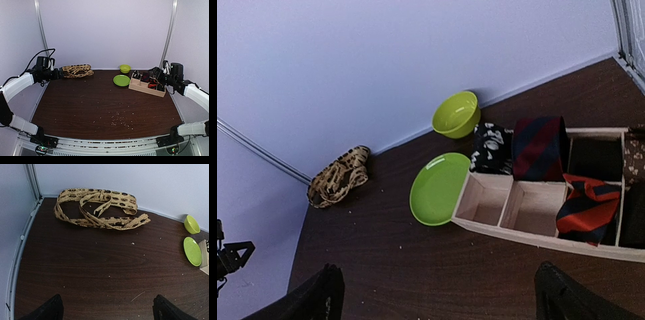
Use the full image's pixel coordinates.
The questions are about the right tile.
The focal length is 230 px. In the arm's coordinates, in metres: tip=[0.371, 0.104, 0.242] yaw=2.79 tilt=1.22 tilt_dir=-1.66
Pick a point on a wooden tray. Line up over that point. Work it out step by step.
Wooden tray: pixel (531, 235)
Going straight down, the gripper lands at: (542, 295)
Gap right in the picture ≈ 0.011 m, ignoring height (the point only appears left of the landing spot because of the viewpoint)
Gap up in the picture ≈ 0.071 m
Picture right, in the arm's axes = (cos(yaw), sin(yaw)) = (cos(2.79), sin(2.79)) = (-0.939, 0.344)
Picture up, in the arm's axes = (-sin(yaw), cos(yaw)) = (-0.344, -0.939)
Move = gap right × picture right + gap up × picture up = 0.011 × (-0.939, 0.344) + 0.071 × (-0.344, -0.939) = (-0.035, -0.063) m
Target = tip + move = (0.371, 0.104) + (-0.035, -0.063) = (0.336, 0.041) m
Length of the move = √((-0.035)² + (-0.063)²) = 0.072 m
Lined up before moving (within 0.02 m)? 0.072 ≥ 0.02, so no
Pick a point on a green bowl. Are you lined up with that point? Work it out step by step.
Green bowl: pixel (456, 113)
Going straight down, the gripper lands at: (542, 295)
Gap right in the picture ≈ -0.081 m
Gap up in the picture ≈ 0.389 m
Picture right, in the arm's axes = (cos(yaw), sin(yaw)) = (cos(2.79), sin(2.79)) = (-0.939, 0.344)
Picture up, in the arm's axes = (-sin(yaw), cos(yaw)) = (-0.344, -0.939)
Move = gap right × picture right + gap up × picture up = -0.081 × (-0.939, 0.344) + 0.389 × (-0.344, -0.939) = (-0.058, -0.393) m
Target = tip + move = (0.371, 0.104) + (-0.058, -0.393) = (0.313, -0.289) m
Length of the move = √((-0.058)² + (-0.393)²) = 0.397 m
Lined up (within 0.02 m)? 0.397 ≥ 0.02, so no
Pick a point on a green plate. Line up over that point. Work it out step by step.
Green plate: pixel (436, 188)
Going straight down, the gripper lands at: (542, 295)
Gap right in the picture ≈ -0.155 m
Gap up in the picture ≈ 0.231 m
Picture right, in the arm's axes = (cos(yaw), sin(yaw)) = (cos(2.79), sin(2.79)) = (-0.939, 0.344)
Picture up, in the arm's axes = (-sin(yaw), cos(yaw)) = (-0.344, -0.939)
Move = gap right × picture right + gap up × picture up = -0.155 × (-0.939, 0.344) + 0.231 × (-0.344, -0.939) = (0.066, -0.270) m
Target = tip + move = (0.371, 0.104) + (0.066, -0.270) = (0.437, -0.166) m
Length of the move = √(0.066² + (-0.270)²) = 0.278 m
Lined up before moving (within 0.02 m)? 0.278 ≥ 0.02, so no
